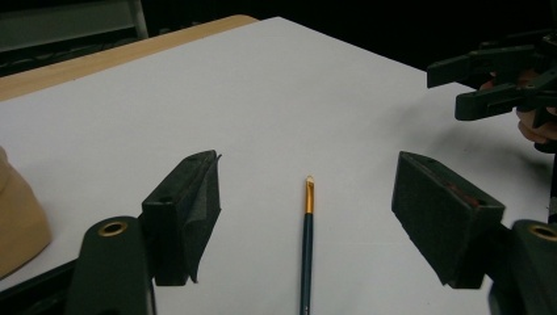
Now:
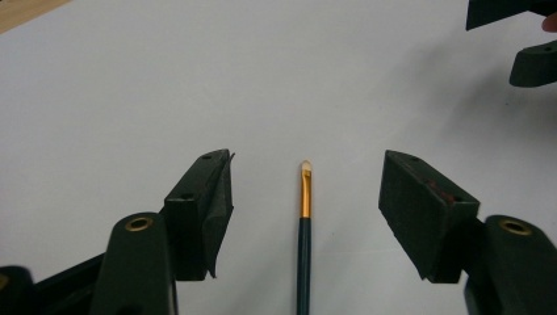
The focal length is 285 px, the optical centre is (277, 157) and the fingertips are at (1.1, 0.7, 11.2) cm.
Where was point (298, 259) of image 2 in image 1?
[302, 255]
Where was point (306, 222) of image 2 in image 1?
[309, 219]
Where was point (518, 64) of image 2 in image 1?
[457, 106]
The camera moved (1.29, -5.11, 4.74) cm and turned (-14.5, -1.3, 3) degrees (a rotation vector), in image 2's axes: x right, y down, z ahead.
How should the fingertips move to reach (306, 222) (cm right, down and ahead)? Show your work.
Same point in image 1: (309, 219)
Lens distortion: small
Corrected for the turn = (309, 219) rotated by (14.5, 1.3, -3) degrees = (316, 144)
Shift in y = 144 - 222 = -78 px
Pixels from centre = 144 - 157 = -13 px
Depth = (focal length * move down - pixels from centre * move ahead) / shift = (285 * (-5.11) - (-13) * 4.74) / (-78) = (-1456.35 - (-61.62)) / (-78) = -1394.73 / (-78) = 17.9 cm
Right of the camera = (x - centre x) * depth / focal length = (306 - 277) * 17.9 / 285 = 1.8 cm
Down from the camera = (y - centre y) * depth / focal length = (222 - 157) * 17.9 / 285 = 4.1 cm
Offset = (right, down, depth) - fingertips = (1.8, 4.1, 17.9) - (1.1, 0.7, 11.2) = (0.7, 3.4, 6.7) cm
Between the fingers? no
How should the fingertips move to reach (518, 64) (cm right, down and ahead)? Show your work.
Same point in image 1: (457, 106)
Lens distortion: small
Corrected for the turn = (457, 106) rotated by (14.5, 1.3, -3) degrees = (478, 14)
Shift in y = 14 - 64 = -50 px
Pixels from centre = 14 - 157 = -143 px
Depth = (focal length * move down - pixels from centre * move ahead) / shift = (285 * (-5.11) - (-143) * 4.74) / (-50) = (-1456.35 - (-677.82)) / (-50) = -778.53 / (-50) = 15.6 cm
Right of the camera = (x - centre x) * depth / focal length = (518 - 277) * 15.6 / 285 = 13.2 cm
Down from the camera = (y - centre y) * depth / focal length = (64 - 157) * 15.6 / 285 = -5.1 cm
Offset = (right, down, depth) - fingertips = (13.2, -5.1, 15.6) - (1.1, 0.7, 11.2) = (12.1, -5.8, 4.4) cm
Between the fingers? no
